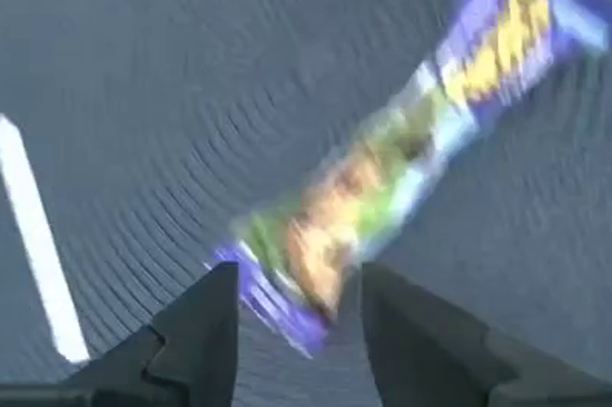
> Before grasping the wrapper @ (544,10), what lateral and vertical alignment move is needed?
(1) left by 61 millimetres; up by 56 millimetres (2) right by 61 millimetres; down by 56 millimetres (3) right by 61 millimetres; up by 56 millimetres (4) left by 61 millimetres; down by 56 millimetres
(3)
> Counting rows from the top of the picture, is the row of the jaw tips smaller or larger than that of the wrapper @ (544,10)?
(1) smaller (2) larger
(2)
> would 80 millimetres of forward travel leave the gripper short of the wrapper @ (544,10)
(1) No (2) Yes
(1)
